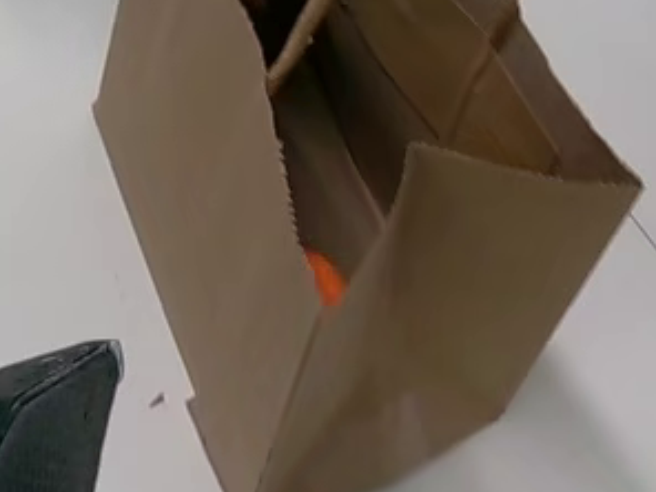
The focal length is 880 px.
The distance from the camera to pixel (612, 470) is 30.6 centimeters.
Seen from the camera, pixel (388, 397) lies at a depth of 25.4 centimeters.
Depth-wise, pixel (240, 477) exceeds pixel (251, 138) by 4.3 centimeters.
